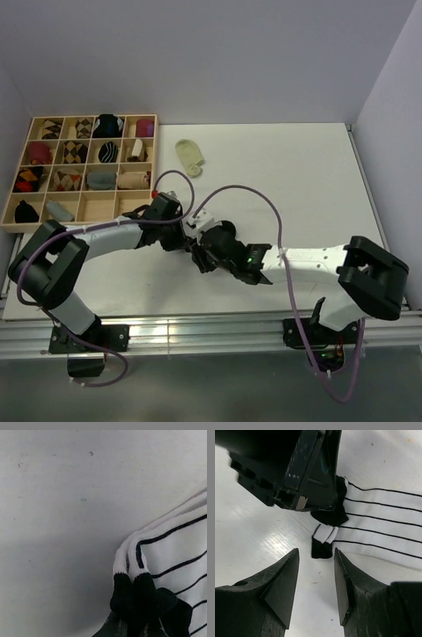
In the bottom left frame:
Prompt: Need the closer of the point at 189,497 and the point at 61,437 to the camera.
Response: The point at 61,437, by the look of it.

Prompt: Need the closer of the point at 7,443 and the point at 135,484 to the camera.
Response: The point at 7,443, by the look of it.

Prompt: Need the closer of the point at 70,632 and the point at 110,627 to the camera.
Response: The point at 110,627, by the look of it.

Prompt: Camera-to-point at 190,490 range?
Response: The depth is 14.7 cm.

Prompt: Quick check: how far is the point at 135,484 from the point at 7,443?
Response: I get 4.9 cm.

